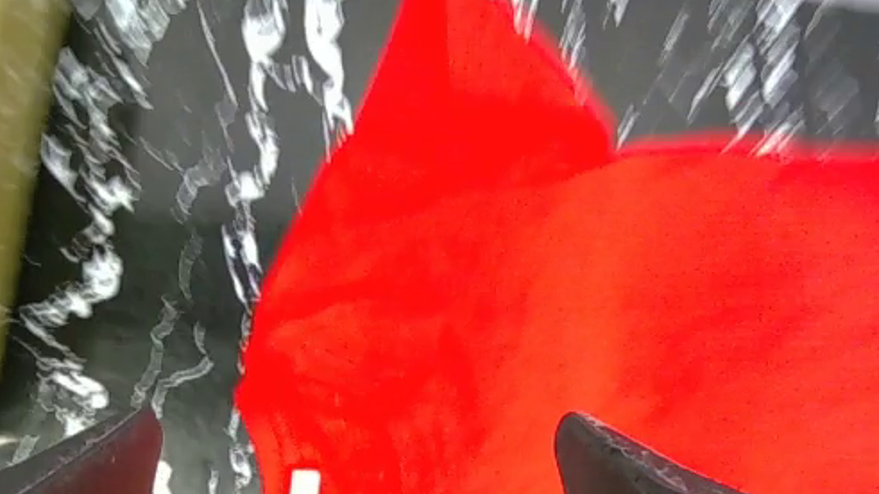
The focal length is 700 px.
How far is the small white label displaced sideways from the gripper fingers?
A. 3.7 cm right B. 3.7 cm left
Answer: B. 3.7 cm left
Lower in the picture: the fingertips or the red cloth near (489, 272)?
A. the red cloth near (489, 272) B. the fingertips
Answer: B. the fingertips
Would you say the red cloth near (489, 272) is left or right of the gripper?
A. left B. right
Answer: B. right
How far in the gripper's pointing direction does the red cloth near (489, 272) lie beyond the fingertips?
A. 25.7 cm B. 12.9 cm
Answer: A. 25.7 cm
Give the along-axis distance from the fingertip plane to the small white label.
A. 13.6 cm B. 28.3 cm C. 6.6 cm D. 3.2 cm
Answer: A. 13.6 cm
